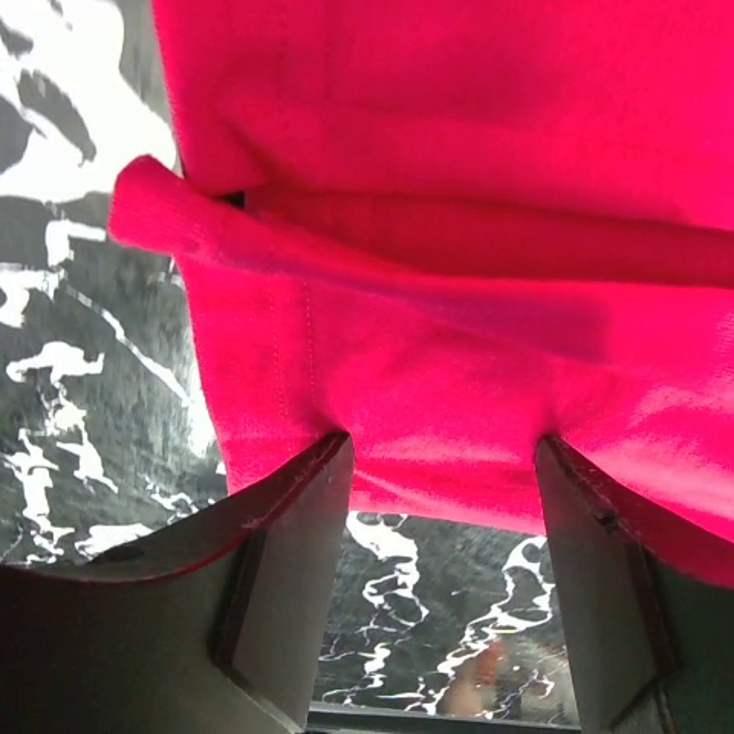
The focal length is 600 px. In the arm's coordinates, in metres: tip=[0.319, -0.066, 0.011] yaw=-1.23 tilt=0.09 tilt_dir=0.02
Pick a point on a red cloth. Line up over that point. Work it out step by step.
Red cloth: pixel (624, 228)
Going straight down, the gripper lands at: (441, 449)
Offset right in the image ≈ 0.033 m
Offset up in the image ≈ 0.063 m
Image right, in the arm's axes = (cos(yaw), sin(yaw)) = (cos(-1.23), sin(-1.23)) = (0.334, -0.942)
Image up, in the arm's axes = (-sin(yaw), cos(yaw)) = (0.942, 0.334)
Move = offset right × image right + offset up × image up = 0.033 × (0.334, -0.942) + 0.063 × (0.942, 0.334) = (0.070, -0.010) m
New position = tip + move = (0.319, -0.066) + (0.070, -0.010) = (0.389, -0.076) m
Length of the move = √(0.070² + (-0.010)²) = 0.071 m
Lined up already (within 0.02 m)? 0.071 ≥ 0.02, so no
